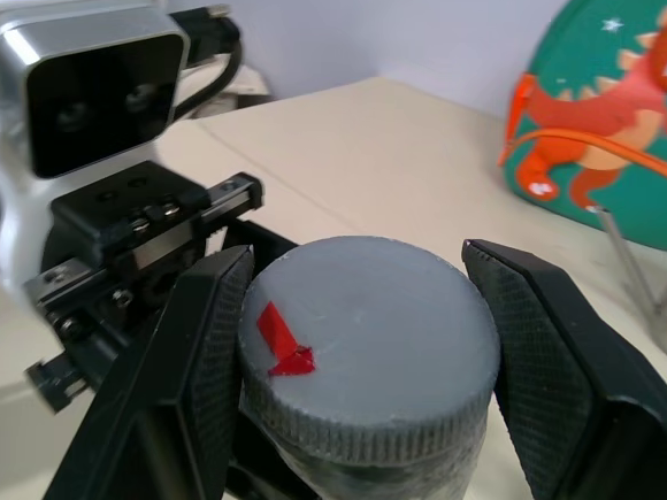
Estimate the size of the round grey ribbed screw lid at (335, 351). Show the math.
Physical size ≈ 4.4 cm
Edge pixels: (240, 351), (497, 351)
Size in the image = 497 − 240 = 257 px
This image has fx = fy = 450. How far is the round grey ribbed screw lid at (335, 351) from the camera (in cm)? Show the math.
Distance = focal length × physical size / size in the image = 450 × 4.4 / 257 = 7.7 cm
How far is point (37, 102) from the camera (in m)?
0.096
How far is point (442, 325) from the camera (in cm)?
7.9
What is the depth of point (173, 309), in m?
0.071
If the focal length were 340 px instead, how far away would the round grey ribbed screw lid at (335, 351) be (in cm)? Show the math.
Distance = focal length × physical size / size in the image = 340 × 4.4 / 257 = 5.8 cm
